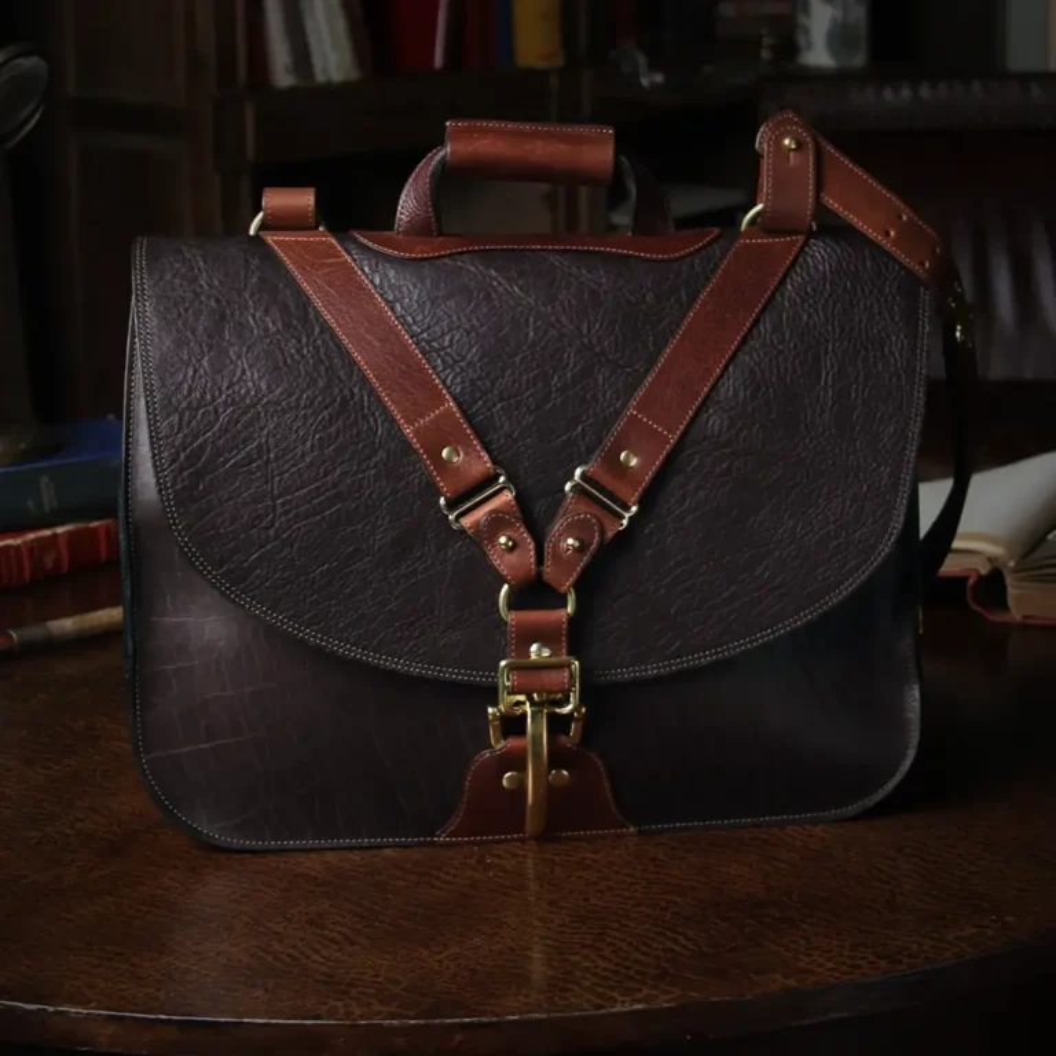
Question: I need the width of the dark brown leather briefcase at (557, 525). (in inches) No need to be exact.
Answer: about 18 in

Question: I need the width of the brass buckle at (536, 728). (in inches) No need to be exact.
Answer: about 2 in

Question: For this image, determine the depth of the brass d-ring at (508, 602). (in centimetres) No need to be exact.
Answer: about 146 cm

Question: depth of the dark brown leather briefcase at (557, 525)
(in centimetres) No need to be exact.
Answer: about 147 cm

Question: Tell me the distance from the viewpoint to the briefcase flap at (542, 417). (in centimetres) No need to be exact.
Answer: about 148 cm

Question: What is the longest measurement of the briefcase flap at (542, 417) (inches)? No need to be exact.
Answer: about 16 in

